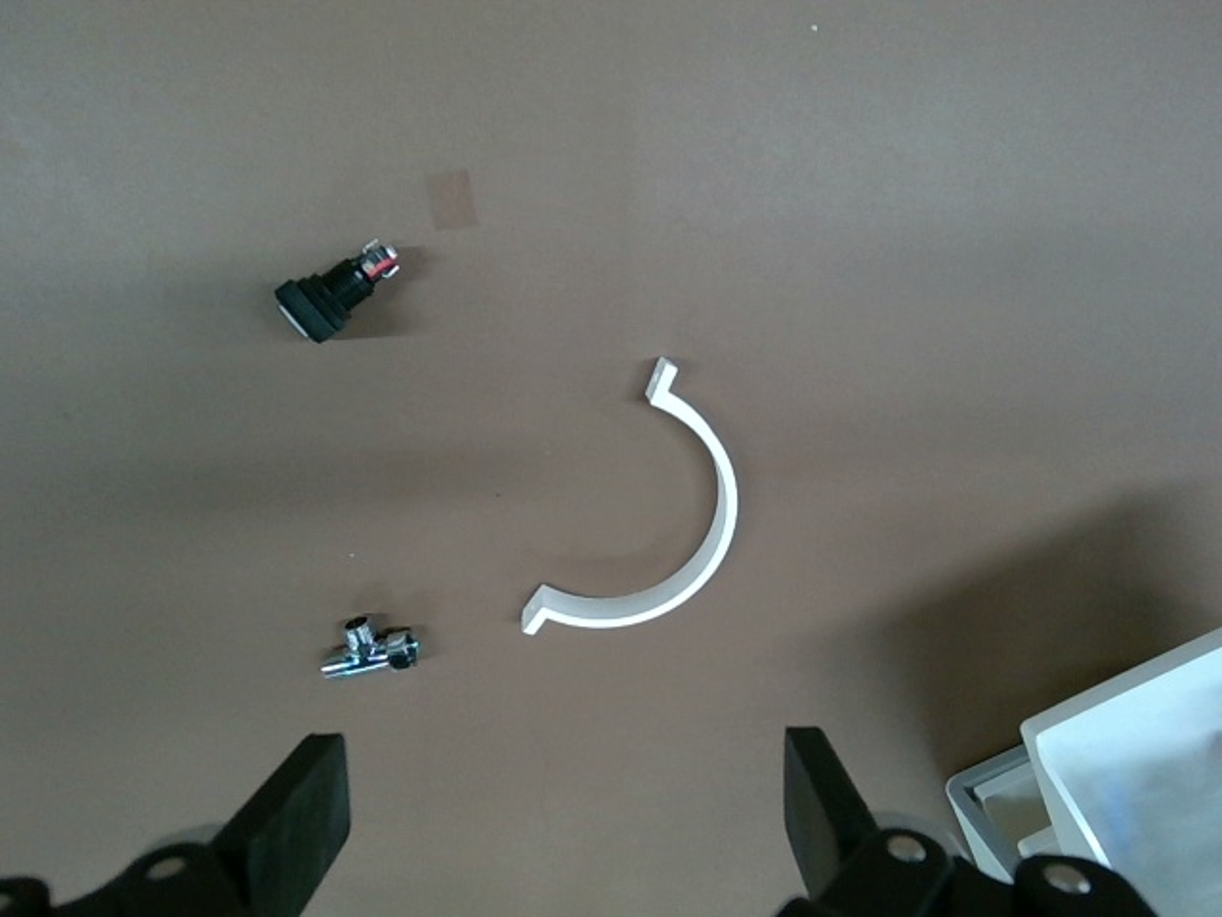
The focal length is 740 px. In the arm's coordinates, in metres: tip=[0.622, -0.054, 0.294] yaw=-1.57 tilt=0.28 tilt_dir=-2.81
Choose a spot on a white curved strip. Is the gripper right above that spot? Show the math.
White curved strip: pixel (548, 602)
Spot straight below the gripper: (551, 400)
Error right in the picture ≈ -0.009 m
Error up in the picture ≈ -0.131 m
Picture right, in the arm's axes = (cos(yaw), sin(yaw)) = (cos(-1.57), sin(-1.57)) = (0.001, -1.000)
Picture up, in the arm's axes = (-sin(yaw), cos(yaw)) = (1.000, 0.001)
Move = error right * picture right + error up * picture up = -0.009 * (0.001, -1.000) + (-0.131) * (1.000, 0.001) = (-0.131, 0.009) m
New position = tip + move = (0.622, -0.054) + (-0.131, 0.009) = (0.491, -0.045) m
Distance to move = sqrt((-0.131)^2 + 0.009^2) = 0.131 m
Lined up (within 0.02 m)? 0.131 >= 0.02, so no
